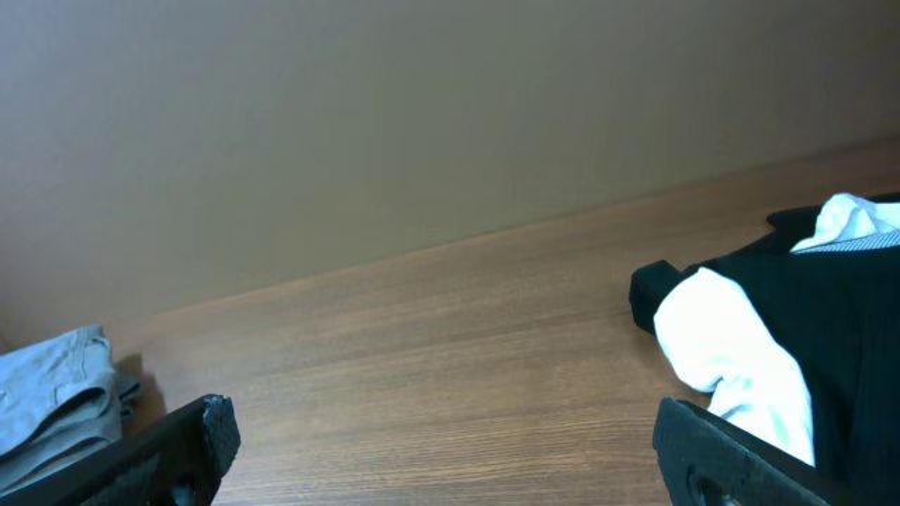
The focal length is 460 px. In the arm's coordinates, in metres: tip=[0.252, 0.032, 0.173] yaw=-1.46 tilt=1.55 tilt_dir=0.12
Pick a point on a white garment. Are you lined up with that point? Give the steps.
White garment: at (729, 360)
Where the gripper would land, going straight down: below the image
Error right in the image: about 0.130 m
Error up in the image: about 0.151 m
Image right, in the arm's axes = (cos(yaw), sin(yaw)) = (cos(-1.46), sin(-1.46)) = (0.111, -0.994)
Image up, in the arm's axes = (-sin(yaw), cos(yaw)) = (0.994, 0.111)
Move = error right * image right + error up * image up = 0.130 * (0.111, -0.994) + 0.151 * (0.994, 0.111) = (0.165, -0.112) m
Target = tip + move = (0.252, 0.032) + (0.165, -0.112) = (0.417, -0.080) m
Distance to move = sqrt(0.165^2 + (-0.112)^2) = 0.199 m
Lined up (within 0.02 m)? 0.199 >= 0.02, so no
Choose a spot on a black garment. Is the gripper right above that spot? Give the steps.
Black garment: at (823, 295)
Where the gripper would land, going straight down: below the image
Error right in the image: about 0.218 m
Error up in the image: about 0.198 m
Image right, in the arm's axes = (cos(yaw), sin(yaw)) = (cos(-1.46), sin(-1.46)) = (0.111, -0.994)
Image up, in the arm's axes = (-sin(yaw), cos(yaw)) = (0.994, 0.111)
Move = error right * image right + error up * image up = 0.218 * (0.111, -0.994) + 0.198 * (0.994, 0.111) = (0.221, -0.195) m
Target = tip + move = (0.252, 0.032) + (0.221, -0.195) = (0.473, -0.163) m
Distance to move = sqrt(0.221^2 + (-0.195)^2) = 0.295 m
Lined up (within 0.02 m)? 0.295 >= 0.02, so no
